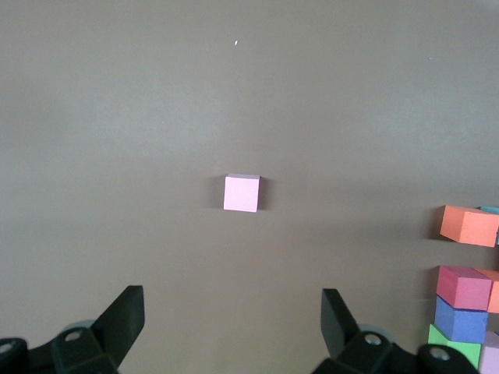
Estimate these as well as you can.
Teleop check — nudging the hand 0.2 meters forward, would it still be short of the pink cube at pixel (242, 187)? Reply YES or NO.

YES.

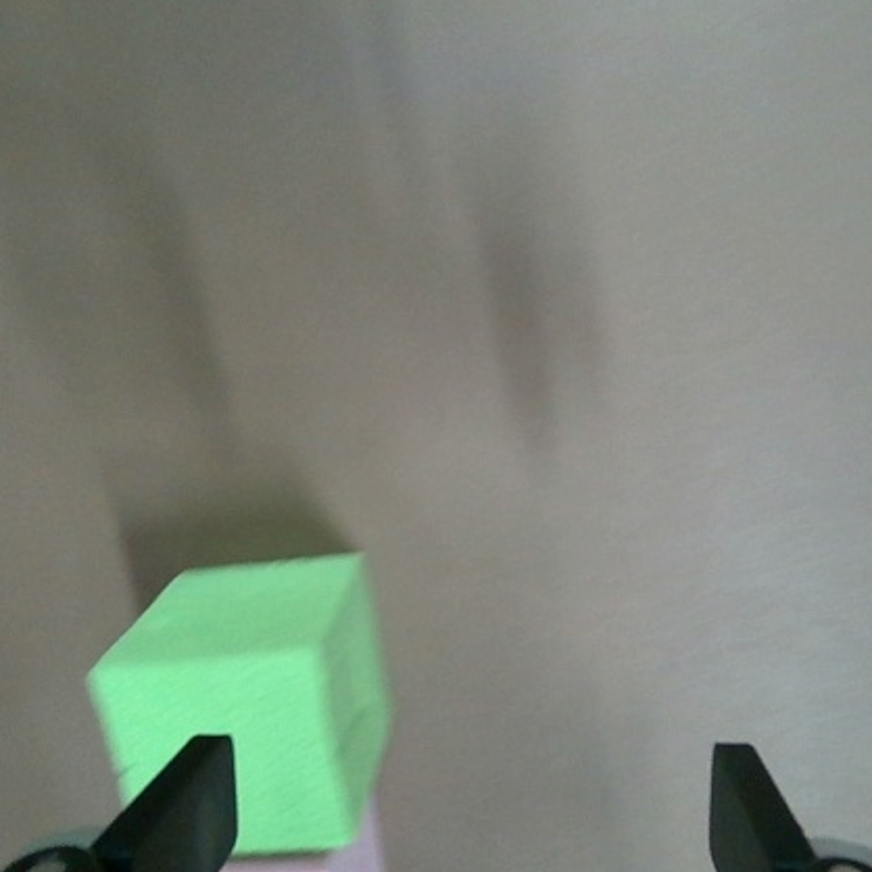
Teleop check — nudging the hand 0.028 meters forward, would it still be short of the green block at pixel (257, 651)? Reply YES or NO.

YES.

